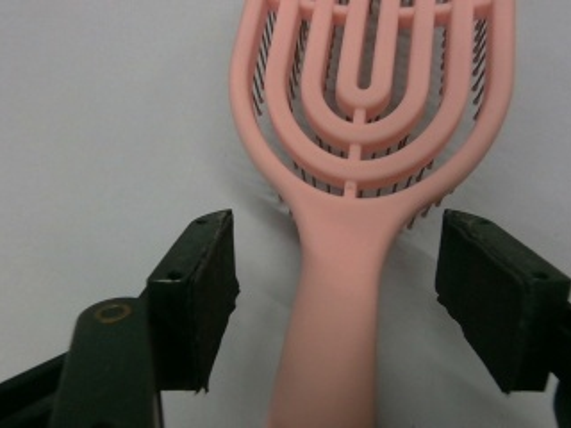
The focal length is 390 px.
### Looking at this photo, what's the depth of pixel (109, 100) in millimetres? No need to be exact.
142

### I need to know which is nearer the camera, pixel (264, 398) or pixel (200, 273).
pixel (200, 273)

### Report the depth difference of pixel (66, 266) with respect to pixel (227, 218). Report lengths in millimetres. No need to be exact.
32

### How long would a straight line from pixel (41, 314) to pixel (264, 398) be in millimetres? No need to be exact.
72

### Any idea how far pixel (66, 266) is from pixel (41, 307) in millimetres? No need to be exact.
14

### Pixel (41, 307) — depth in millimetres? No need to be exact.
119

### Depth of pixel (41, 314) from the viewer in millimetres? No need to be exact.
119

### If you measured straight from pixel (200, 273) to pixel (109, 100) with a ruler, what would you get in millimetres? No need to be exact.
102

